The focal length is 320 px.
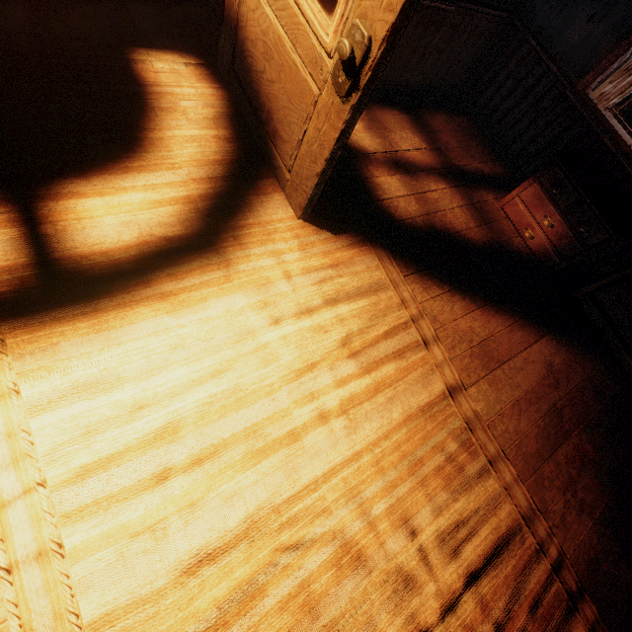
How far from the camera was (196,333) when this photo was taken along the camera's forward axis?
1778 millimetres

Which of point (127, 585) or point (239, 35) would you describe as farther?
point (239, 35)

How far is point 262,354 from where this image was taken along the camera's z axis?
1.87 metres

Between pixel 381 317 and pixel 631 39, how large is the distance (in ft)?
11.0

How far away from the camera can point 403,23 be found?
4.22ft

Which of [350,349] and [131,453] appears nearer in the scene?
[131,453]

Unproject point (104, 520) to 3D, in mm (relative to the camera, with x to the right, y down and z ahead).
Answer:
(-905, 876, 1351)

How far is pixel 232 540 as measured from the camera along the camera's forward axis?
4.87 ft

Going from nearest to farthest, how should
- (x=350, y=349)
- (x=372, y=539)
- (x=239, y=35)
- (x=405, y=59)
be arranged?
(x=372, y=539)
(x=350, y=349)
(x=239, y=35)
(x=405, y=59)

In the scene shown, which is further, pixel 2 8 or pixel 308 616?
pixel 2 8

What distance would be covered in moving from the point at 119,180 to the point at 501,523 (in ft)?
10.7

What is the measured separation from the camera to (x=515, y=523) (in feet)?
6.79

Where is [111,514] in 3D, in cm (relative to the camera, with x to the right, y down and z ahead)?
(-89, 86, 137)

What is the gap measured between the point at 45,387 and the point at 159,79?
7.75 feet

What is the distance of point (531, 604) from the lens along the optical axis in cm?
190

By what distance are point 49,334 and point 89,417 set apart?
1.50 ft

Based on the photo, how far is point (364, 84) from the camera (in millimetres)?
1480

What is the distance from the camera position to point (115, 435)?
147cm

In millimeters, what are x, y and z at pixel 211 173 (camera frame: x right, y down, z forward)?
(-739, -1012, 2242)

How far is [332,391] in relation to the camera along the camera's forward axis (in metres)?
1.94

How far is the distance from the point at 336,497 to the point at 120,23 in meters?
3.76

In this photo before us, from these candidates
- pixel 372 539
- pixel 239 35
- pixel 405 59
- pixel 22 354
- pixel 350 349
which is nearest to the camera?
pixel 22 354

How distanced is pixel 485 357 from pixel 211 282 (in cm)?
218
